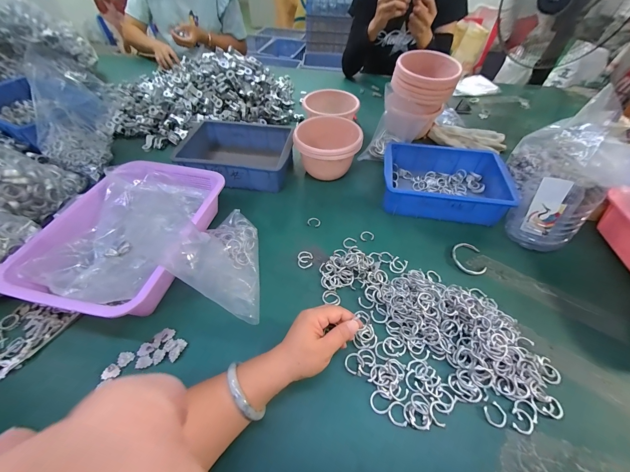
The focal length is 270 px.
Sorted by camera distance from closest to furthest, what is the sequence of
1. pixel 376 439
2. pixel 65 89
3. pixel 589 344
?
pixel 376 439, pixel 589 344, pixel 65 89

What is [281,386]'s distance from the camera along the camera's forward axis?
302 millimetres

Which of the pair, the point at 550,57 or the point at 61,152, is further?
the point at 550,57

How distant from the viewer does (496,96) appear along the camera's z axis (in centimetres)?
90.0

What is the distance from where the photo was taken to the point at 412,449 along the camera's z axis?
1.007ft

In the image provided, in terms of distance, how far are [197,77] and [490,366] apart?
3.060 feet

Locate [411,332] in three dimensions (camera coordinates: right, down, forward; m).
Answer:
(0.140, 0.140, 0.386)

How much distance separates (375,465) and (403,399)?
78mm

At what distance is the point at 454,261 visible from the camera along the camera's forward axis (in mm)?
477

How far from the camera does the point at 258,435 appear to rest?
30.7cm

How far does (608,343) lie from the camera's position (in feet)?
1.28

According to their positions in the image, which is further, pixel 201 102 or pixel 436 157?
pixel 201 102

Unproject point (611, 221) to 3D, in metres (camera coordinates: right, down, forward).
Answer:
(0.547, -0.027, 0.489)

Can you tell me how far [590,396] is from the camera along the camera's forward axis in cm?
34.5

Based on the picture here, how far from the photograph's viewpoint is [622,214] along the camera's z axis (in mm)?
463

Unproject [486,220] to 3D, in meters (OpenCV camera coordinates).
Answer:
(0.338, -0.031, 0.522)

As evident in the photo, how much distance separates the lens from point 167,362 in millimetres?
363

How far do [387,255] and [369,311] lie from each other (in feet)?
0.39

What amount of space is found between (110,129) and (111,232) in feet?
1.50

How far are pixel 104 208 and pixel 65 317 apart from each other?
0.18m

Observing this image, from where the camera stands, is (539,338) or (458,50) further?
(458,50)

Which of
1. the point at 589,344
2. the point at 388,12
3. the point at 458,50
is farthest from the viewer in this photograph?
the point at 458,50

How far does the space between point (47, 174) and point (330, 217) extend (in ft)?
1.80
